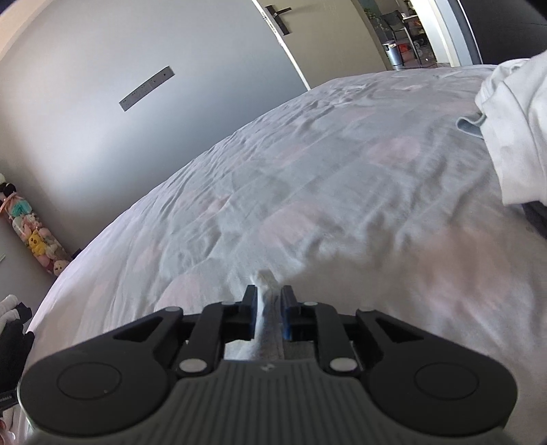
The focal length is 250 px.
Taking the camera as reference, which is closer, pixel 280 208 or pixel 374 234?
pixel 374 234

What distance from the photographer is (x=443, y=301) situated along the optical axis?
0.404 ft

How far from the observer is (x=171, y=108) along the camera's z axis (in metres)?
1.56

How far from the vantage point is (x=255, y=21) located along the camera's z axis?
1.35 meters

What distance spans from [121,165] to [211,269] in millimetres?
1784

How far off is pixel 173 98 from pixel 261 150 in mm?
1409

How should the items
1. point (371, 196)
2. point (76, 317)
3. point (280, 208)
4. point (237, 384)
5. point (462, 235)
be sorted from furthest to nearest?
1. point (76, 317)
2. point (280, 208)
3. point (371, 196)
4. point (462, 235)
5. point (237, 384)

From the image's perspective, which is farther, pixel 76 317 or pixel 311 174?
pixel 76 317

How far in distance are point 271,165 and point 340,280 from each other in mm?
294

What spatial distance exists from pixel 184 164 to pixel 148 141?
32.5cm

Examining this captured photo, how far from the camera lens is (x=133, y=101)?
1.48m

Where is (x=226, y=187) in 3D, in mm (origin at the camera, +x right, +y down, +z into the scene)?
(-79, -80, 465)

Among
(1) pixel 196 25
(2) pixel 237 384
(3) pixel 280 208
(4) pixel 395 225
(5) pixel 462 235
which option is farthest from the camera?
(1) pixel 196 25

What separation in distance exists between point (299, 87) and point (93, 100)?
153.7 centimetres

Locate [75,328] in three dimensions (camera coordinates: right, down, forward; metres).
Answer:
(-0.375, 0.190, 0.364)

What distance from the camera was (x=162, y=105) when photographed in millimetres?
1543

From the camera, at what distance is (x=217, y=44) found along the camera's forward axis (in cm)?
140.7

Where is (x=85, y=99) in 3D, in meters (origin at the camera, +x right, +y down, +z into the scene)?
(-1.366, -0.971, 1.356)

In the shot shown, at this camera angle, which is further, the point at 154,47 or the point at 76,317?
the point at 154,47

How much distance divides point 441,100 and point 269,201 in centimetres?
33.4

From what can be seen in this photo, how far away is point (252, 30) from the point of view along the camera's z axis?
1.38 metres

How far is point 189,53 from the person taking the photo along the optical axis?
141.2cm

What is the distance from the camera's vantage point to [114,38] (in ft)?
3.95
